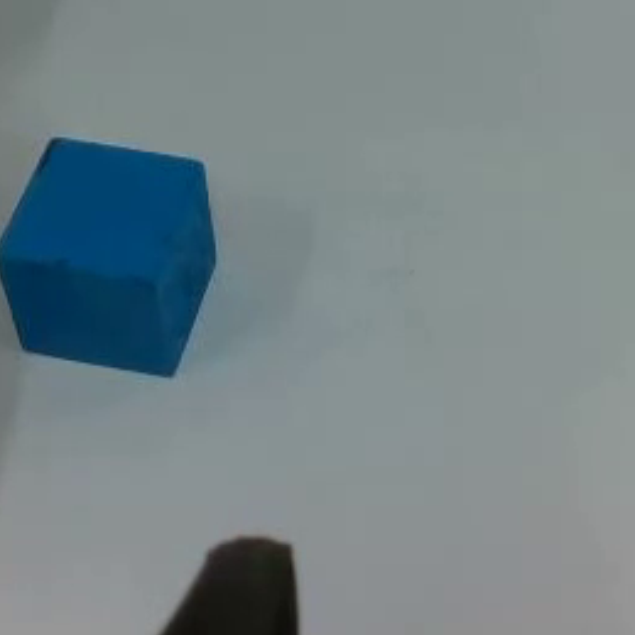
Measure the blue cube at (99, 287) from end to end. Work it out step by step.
Physical span ≈ 6.8 cm
Edge pixels: (87, 362), (124, 150)
Span in pixels = √((124 − 87)² + (362 − 150)²) = 215 px
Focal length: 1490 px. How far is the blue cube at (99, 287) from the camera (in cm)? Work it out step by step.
Depth = focal length × physical span ÷ span in pixels = 1490 × 6.8 ÷ 215 = 47.1 cm
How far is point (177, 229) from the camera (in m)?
0.444
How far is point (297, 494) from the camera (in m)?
0.440
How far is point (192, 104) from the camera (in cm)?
54.3
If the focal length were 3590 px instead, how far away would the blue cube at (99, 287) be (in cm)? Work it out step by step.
Depth = focal length × physical span ÷ span in pixels = 3590 × 6.8 ÷ 215 = 113.5 cm
